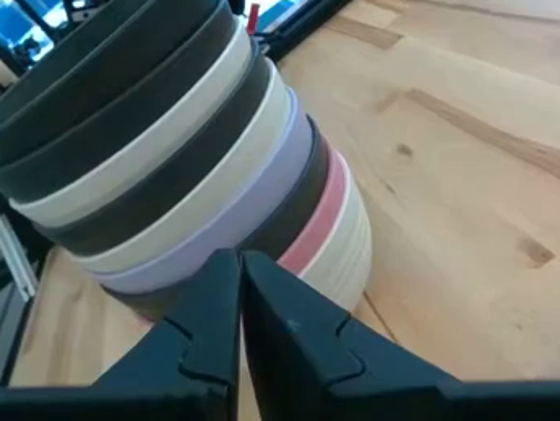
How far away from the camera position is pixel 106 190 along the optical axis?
20.8 cm

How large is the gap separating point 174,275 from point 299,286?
156 mm

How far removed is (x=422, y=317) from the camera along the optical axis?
0.29 meters

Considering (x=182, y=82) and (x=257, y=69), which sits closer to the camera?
(x=182, y=82)

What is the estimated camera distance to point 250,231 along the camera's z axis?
0.23 meters

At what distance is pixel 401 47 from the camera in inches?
20.73

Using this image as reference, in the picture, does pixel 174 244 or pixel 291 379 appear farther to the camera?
pixel 174 244

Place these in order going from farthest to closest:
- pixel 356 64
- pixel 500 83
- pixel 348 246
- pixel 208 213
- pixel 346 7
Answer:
pixel 346 7
pixel 356 64
pixel 500 83
pixel 348 246
pixel 208 213

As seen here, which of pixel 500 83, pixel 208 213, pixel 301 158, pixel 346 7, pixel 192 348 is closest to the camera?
pixel 192 348

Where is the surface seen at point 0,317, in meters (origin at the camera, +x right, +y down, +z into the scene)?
(-0.390, 0.151, 0.696)

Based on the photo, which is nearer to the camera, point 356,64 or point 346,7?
point 356,64

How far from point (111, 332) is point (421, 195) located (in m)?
0.29

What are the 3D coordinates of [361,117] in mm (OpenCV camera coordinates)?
(70, -82, 479)

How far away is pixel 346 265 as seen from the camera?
0.27 m

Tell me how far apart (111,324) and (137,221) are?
0.987ft

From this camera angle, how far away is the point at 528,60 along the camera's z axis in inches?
15.47

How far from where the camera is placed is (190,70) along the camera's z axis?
201 millimetres

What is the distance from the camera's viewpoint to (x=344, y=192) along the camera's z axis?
0.885 feet

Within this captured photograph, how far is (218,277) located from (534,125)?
0.31 meters

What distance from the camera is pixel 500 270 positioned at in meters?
0.29

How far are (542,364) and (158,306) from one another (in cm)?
16.8

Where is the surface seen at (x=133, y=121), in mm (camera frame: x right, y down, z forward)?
(-56, -34, 197)

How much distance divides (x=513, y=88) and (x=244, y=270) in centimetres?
34.4
